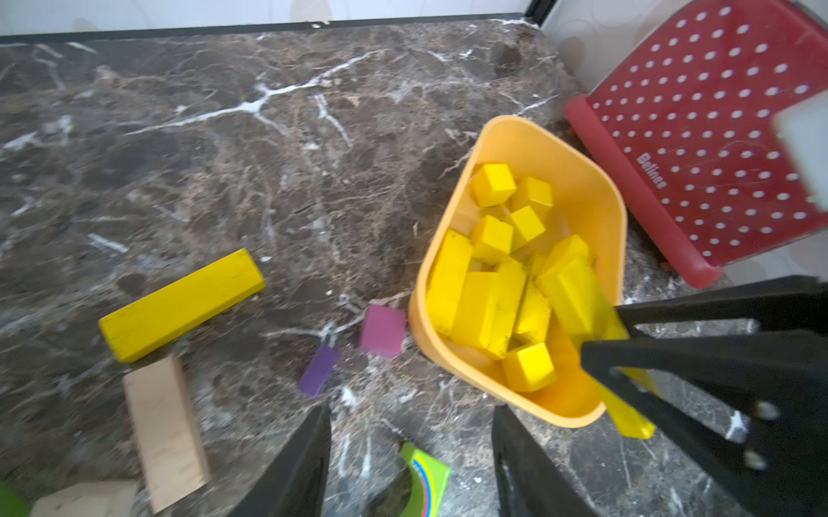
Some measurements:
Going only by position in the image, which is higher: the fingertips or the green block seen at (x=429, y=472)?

In the image, the fingertips appear higher than the green block seen at (x=429, y=472).

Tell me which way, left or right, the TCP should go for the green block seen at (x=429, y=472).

Right, no doubt.

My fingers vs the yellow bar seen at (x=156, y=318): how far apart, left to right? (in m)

Best guess: 0.165 metres to the left.

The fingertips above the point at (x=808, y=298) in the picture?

No.

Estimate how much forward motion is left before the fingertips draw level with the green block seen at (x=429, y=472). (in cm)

4.7 centimetres forward.

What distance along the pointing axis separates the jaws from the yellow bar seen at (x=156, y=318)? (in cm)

I'd say 8.9 centimetres.

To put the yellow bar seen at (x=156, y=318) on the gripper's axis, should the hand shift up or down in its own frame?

It's down.

